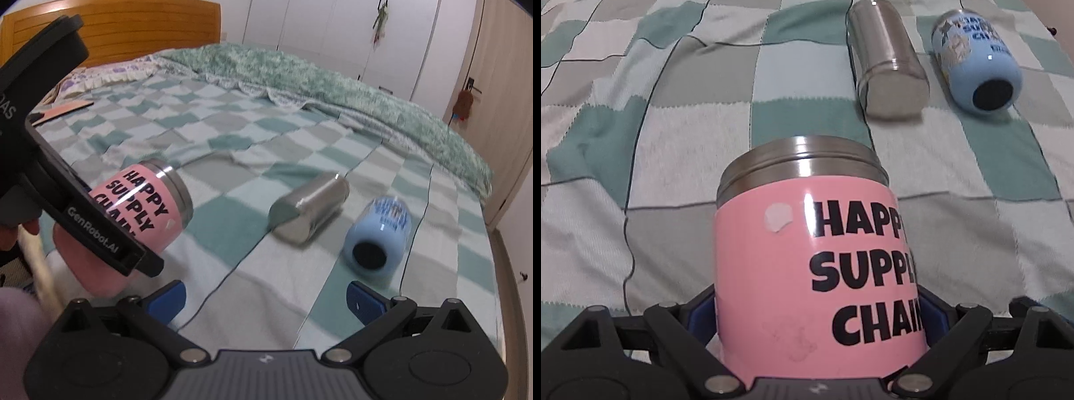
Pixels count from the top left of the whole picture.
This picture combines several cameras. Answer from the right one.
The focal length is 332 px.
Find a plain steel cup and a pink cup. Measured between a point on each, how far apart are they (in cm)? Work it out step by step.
Plain steel cup: at (886, 64), depth ~ 25.8 cm
Pink cup: at (817, 261), depth ~ 10.2 cm
Difference in the image plane ~ 14.8 cm
Depth difference = 25.8 - 10.2 = 15.6 cm
Distance = sqrt(difference in the image plane**2 + depth difference**2) = sqrt(14.8**2 + 15.6**2) = 21.5 cm
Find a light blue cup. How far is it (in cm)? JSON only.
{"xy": [976, 60], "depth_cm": 27.0}
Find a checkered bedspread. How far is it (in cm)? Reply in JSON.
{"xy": [645, 88], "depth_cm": 26.5}
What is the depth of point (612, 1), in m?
0.368
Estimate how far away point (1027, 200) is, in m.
0.265
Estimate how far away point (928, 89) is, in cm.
26.7
